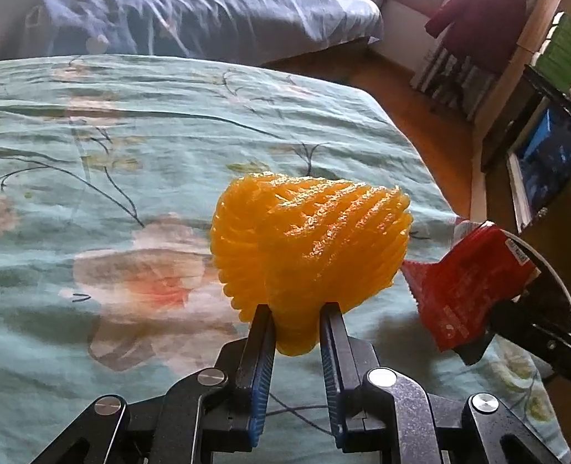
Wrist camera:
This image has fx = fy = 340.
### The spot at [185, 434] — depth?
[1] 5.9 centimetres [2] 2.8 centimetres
1

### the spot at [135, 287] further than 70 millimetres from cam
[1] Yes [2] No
1

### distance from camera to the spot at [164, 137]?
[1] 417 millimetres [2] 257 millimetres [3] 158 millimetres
2

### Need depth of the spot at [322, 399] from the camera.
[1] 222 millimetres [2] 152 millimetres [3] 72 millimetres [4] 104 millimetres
2

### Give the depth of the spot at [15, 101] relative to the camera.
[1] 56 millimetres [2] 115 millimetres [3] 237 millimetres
3

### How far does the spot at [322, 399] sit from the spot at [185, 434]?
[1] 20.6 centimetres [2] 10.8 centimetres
2

